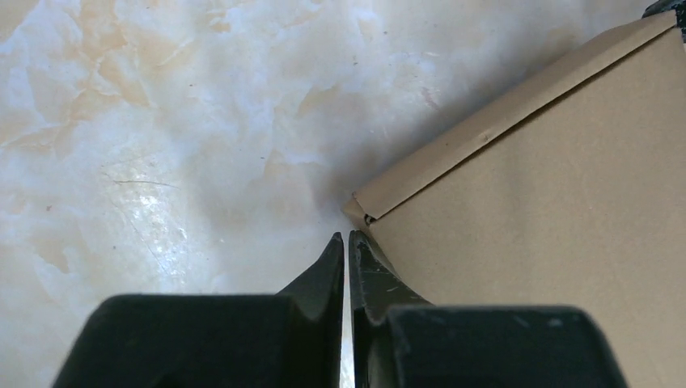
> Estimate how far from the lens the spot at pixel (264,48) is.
14.3cm
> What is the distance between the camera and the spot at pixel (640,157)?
13.4cm
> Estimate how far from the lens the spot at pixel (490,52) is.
15.8cm
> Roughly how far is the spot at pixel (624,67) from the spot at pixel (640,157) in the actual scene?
3.5cm
